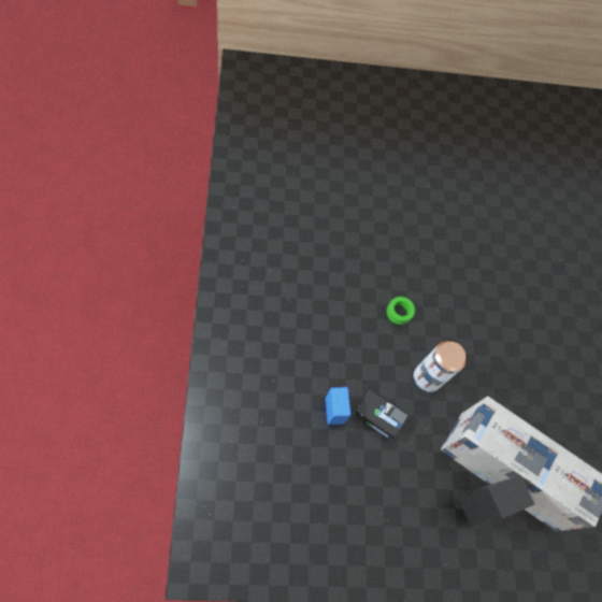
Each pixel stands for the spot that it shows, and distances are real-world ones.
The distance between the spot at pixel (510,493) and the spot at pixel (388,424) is 223 millimetres.
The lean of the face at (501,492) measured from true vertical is 90 degrees.
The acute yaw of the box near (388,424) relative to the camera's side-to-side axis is 33 degrees.
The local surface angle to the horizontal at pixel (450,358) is 0 degrees.
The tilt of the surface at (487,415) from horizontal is 0 degrees.
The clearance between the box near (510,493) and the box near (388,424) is 144 millimetres.
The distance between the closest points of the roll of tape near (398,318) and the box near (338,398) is 182 millimetres.
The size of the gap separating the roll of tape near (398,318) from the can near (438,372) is 85 millimetres.
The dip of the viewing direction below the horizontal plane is 65 degrees.
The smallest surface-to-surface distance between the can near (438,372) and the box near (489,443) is 60 millimetres.
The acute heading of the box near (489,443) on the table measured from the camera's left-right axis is 35 degrees.
